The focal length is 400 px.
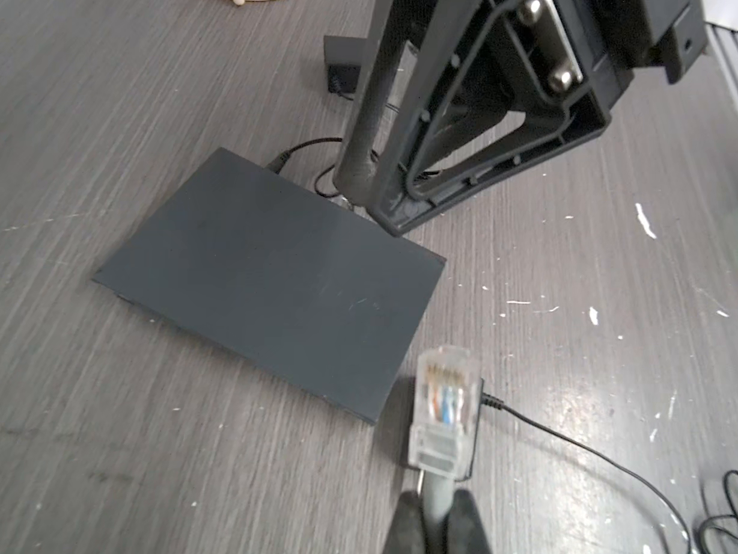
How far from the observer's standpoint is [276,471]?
0.212 meters

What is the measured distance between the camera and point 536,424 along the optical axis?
0.217 meters

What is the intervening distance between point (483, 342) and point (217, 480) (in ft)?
0.533

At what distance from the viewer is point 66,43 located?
34.5cm

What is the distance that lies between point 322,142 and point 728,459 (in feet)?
1.133

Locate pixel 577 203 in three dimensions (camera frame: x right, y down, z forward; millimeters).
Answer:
(176, -58, 316)

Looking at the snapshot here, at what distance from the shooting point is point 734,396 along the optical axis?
0.801 ft

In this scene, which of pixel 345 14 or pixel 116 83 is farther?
pixel 345 14

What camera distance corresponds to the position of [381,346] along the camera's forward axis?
221mm

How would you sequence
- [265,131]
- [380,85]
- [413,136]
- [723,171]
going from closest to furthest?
[413,136], [380,85], [265,131], [723,171]

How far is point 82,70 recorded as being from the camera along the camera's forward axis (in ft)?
1.093

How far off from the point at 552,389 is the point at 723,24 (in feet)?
1.878

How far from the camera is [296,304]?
0.229 metres

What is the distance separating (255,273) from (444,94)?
15.6cm

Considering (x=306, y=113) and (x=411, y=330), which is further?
(x=306, y=113)

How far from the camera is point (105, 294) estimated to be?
0.252m

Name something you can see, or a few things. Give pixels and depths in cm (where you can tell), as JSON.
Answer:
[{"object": "grey cable", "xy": [435, 490]}, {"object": "tabletop", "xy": [28, 379], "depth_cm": 22.9}, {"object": "switch", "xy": [271, 278], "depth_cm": 23.6}]

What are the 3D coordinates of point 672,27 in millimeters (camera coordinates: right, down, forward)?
(84, -65, 101)
